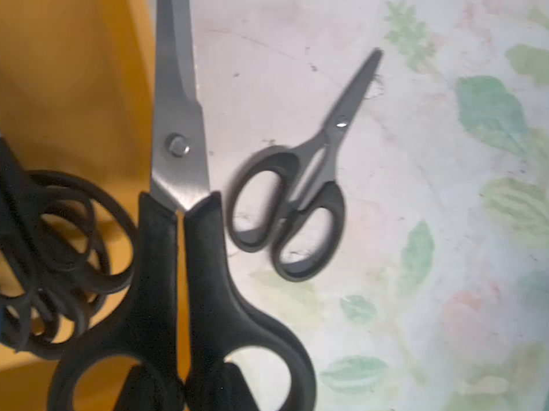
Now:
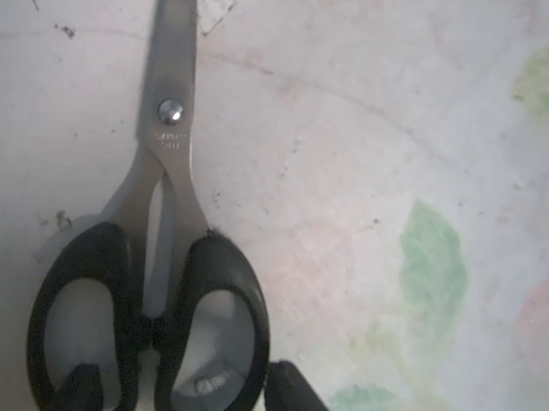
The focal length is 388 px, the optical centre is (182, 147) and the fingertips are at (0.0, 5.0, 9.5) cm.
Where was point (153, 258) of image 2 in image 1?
[306, 179]
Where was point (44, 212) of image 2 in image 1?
[266, 136]
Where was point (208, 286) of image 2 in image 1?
[324, 205]
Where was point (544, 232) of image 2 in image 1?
[472, 264]
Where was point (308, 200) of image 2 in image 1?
[377, 192]
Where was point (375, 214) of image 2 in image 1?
[402, 215]
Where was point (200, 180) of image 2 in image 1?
[339, 158]
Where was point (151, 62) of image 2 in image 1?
[341, 99]
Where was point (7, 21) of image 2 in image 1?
[292, 51]
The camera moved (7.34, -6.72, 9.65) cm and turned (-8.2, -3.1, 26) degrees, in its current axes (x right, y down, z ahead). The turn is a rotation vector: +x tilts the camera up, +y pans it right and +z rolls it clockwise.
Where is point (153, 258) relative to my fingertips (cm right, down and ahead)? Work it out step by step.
In image 1: (306, 179)
Lens distortion: small
Without the rotation = (306, 179) rotated by (8.2, 3.1, -26) degrees = (319, 61)
Disparity in y = 61 − 258 = -197 px
Pixels from centre = 61 − 147 = -86 px
Depth = (focal length × move down − pixels from centre × move ahead) ÷ disparity = (388 × (-6.72) − (-86) × 9.65) ÷ (-197) = (-2607.36 − (-829.9)) ÷ (-197) = -1777.46 ÷ (-197) = 9.0 cm
Right of the camera ≈ -0.7 cm
Down from the camera ≈ 2.4 cm
From the fingertips = (right, down, depth) − fingertips = (-0.7, 2.4, 9.0) − (0.0, 5.0, 9.5) = (-0.7, -2.6, -0.5) cm
Between the fingers? no
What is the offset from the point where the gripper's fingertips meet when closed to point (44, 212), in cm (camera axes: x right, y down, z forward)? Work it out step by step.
In image 1: (266, 136)
Lens distortion: small
Without the rotation = (266, 136) rotated by (8.2, 3.1, -26) degrees = (263, 39)
Disparity in x = 263 − 44 = 219 px
Pixels from centre = 263 − 182 = 81 px
Depth = (focal length × move right − pixels from centre × move ahead) ÷ disparity = (388 × 7.34 − 81 × 9.65) ÷ 219 = (2847.92 − 781.65) ÷ 219 = 2066.27 ÷ 219 = 9.4 cm
Right of the camera = (x − centre x) × depth ÷ focal length = (44 − 182) × 9.4 ÷ 388 = -3.3 cm
Down from the camera = (y − centre y) × depth ÷ focal length = (212 − 147) × 9.4 ÷ 388 = 1.6 cm
From the fingertips = (right, down, depth) − fingertips = (-3.3, 1.6, 9.4) − (0.0, 5.0, 9.5) = (-3.3, -3.4, -0.1) cm
Between the fingers? no
